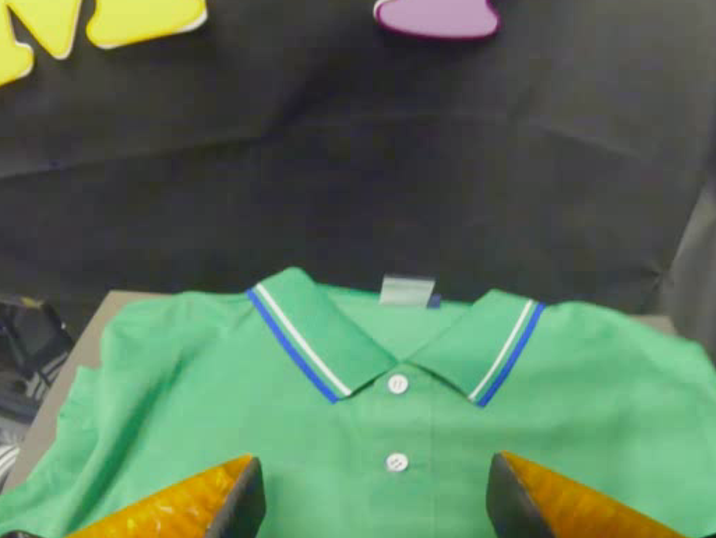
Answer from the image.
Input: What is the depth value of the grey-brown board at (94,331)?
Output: 8.6 inches
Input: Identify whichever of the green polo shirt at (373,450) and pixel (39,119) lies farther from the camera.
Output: Pixel (39,119)
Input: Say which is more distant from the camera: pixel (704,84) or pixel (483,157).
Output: Pixel (483,157)
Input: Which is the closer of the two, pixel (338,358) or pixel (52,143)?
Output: Pixel (338,358)
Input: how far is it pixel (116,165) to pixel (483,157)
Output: 19.0 inches
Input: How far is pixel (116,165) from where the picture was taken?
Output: 20.8 inches
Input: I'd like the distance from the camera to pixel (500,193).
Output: 22.1 inches
